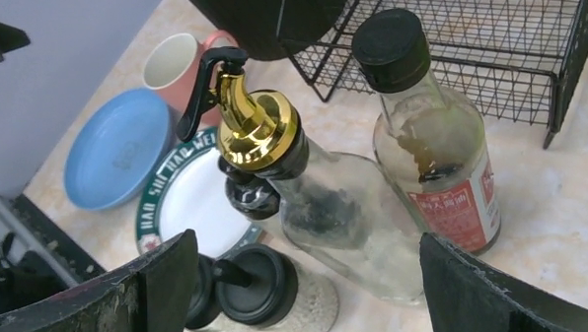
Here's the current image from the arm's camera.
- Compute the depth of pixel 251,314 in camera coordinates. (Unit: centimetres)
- 31.1 centimetres.
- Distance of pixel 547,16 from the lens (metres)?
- 0.426 metres.
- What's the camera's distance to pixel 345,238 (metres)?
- 0.217 metres.
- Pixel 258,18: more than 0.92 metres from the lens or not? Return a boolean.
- False
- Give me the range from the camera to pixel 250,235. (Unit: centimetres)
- 45.9 centimetres.
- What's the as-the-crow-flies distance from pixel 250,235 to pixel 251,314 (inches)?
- 6.0 inches.
